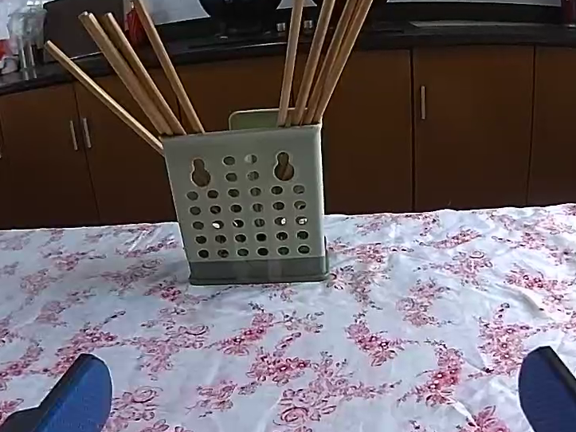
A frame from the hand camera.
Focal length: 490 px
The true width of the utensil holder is 12.7 cm.
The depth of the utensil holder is 40.4 cm.
